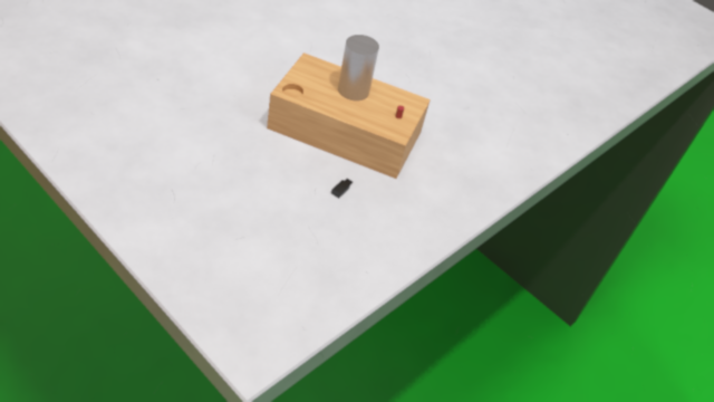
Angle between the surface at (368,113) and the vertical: 90 degrees
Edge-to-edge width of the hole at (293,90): 2.2 centimeters
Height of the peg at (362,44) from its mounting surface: 5.7 centimeters
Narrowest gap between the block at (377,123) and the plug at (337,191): 2.9 centimeters
